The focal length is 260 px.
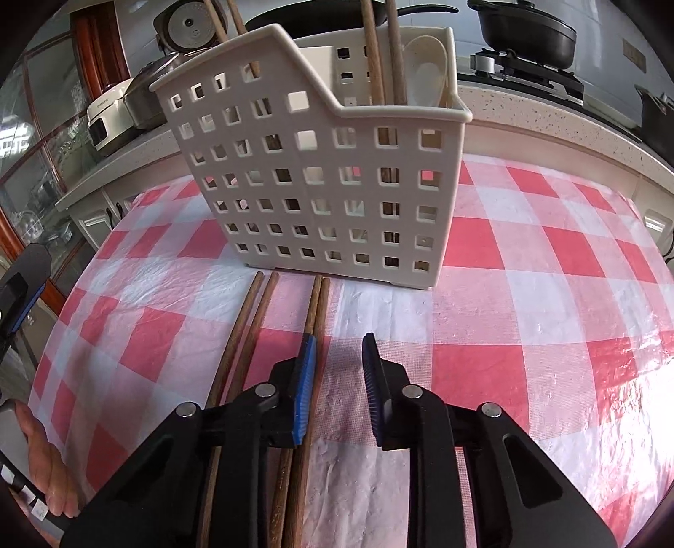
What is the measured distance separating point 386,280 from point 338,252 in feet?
0.112

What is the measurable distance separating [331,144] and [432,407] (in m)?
0.104

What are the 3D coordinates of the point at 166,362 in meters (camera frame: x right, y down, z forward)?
(-0.121, 0.059, 0.147)

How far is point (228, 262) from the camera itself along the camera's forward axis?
0.666 ft

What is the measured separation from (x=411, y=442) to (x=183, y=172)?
48.3cm

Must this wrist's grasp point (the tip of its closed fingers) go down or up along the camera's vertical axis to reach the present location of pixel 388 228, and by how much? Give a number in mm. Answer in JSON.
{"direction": "up", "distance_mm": 62}

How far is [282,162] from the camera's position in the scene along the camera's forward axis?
111mm

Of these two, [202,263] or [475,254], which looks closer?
[475,254]

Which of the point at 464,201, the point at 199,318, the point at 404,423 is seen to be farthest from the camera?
the point at 464,201

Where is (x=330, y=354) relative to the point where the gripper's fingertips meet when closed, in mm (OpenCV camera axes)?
(-6, 5, 10)

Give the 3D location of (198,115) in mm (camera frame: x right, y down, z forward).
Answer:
(-70, -81, 97)

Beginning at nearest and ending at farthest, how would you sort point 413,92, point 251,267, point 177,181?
point 413,92 < point 251,267 < point 177,181

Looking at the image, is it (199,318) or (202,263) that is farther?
(202,263)

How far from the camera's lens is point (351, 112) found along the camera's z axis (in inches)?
3.23

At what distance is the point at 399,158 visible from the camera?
3.72 inches

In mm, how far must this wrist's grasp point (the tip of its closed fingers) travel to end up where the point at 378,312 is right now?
36

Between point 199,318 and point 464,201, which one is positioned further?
point 464,201

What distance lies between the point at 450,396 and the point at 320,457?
7.1 centimetres

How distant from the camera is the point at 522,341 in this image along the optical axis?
0.402ft

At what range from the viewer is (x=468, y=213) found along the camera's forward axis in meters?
0.201

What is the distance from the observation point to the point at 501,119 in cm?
21.2

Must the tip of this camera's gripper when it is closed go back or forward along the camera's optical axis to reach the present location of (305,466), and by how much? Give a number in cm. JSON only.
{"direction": "back", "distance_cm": 3.1}

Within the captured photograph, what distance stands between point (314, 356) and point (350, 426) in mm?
40

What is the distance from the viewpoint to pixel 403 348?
0.135 metres

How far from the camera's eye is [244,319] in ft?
0.523

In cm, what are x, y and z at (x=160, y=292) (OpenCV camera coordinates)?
(-15.9, 1.2, 19.4)

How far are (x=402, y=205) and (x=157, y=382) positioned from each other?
188mm
